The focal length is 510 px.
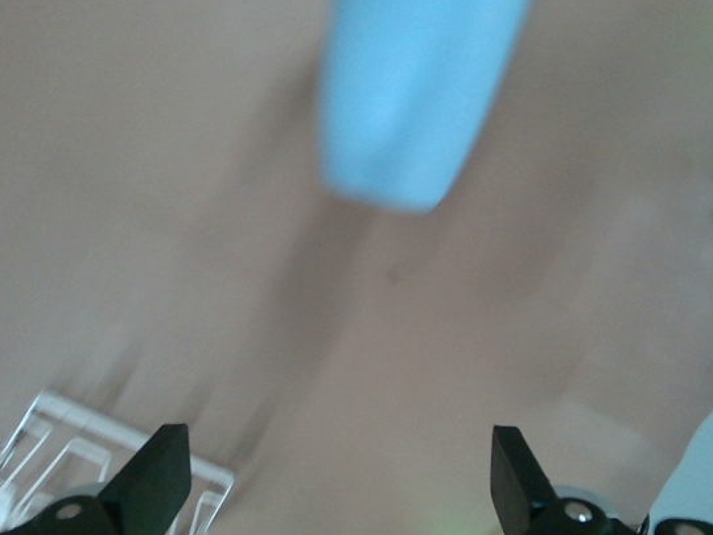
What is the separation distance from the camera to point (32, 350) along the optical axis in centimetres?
53.8

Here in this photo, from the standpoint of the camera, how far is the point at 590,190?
24.78 inches

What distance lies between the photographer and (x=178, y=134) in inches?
21.11

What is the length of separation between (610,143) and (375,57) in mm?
533

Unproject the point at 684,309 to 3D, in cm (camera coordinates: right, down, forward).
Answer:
(44.6, 5.7, 67.6)

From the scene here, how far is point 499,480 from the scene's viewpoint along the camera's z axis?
141 mm

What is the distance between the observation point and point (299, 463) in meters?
0.61

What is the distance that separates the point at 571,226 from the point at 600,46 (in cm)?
22.0

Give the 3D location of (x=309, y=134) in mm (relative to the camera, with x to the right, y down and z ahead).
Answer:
(-51, -146, 560)

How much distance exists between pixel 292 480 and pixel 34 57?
20.68 inches

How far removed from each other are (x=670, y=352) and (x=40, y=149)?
0.80m

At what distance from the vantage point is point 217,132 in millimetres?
543

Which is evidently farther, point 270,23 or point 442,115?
point 270,23

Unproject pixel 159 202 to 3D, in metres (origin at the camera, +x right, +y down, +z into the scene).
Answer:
(-0.207, -0.068, 0.542)

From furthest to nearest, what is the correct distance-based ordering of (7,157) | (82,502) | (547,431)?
(547,431) > (7,157) > (82,502)

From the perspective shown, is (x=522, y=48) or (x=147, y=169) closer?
(x=147, y=169)

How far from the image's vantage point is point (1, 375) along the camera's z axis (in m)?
0.54

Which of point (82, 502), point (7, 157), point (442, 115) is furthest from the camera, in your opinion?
point (7, 157)

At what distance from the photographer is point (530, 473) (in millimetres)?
121

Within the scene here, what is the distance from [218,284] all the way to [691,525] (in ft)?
1.69

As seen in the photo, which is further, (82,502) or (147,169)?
(147,169)

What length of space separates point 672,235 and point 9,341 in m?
0.79

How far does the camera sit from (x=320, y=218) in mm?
574
